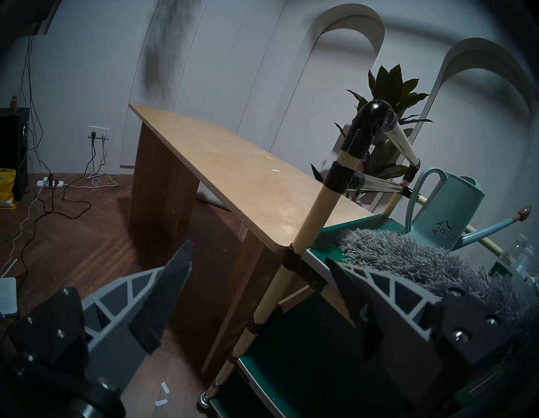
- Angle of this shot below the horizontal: 23 degrees
